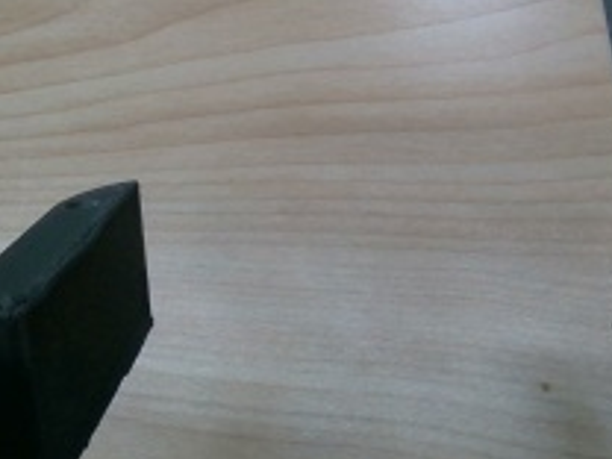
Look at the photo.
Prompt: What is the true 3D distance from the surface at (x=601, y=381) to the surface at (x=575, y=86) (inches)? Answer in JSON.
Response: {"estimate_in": 2.9}

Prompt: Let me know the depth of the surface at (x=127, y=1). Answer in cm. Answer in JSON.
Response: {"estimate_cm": 19.0}

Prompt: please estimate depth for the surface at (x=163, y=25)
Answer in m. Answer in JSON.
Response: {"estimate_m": 0.183}

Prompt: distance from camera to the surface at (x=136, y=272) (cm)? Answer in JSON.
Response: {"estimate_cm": 9.3}

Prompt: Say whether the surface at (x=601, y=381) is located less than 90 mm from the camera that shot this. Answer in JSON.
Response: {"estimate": false}

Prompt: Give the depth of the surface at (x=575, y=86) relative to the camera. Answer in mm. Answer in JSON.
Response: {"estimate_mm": 153}

